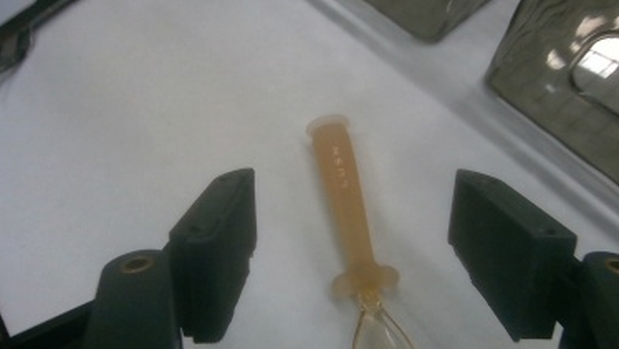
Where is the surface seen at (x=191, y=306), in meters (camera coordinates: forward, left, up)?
(0.069, 0.022, -0.025)

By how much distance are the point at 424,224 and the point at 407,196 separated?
1.5 centimetres

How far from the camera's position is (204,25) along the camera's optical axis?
22.6 centimetres

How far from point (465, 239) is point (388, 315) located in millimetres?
69

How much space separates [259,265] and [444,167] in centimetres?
9.8

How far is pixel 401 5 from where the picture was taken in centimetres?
19.7

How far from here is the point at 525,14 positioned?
0.145 m

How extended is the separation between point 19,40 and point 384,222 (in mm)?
251

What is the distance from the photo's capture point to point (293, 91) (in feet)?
0.652

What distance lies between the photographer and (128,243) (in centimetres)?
17.0

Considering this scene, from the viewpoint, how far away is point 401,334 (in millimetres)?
144

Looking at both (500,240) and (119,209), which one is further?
(119,209)

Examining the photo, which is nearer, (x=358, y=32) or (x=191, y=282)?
(x=191, y=282)

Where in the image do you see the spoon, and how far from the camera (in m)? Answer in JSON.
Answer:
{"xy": [346, 210], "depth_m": 0.156}

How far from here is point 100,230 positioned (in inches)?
6.86

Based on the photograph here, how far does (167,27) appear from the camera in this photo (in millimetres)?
228

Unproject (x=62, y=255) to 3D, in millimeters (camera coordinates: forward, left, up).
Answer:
(171, 115, -38)

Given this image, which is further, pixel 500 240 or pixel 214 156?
pixel 214 156
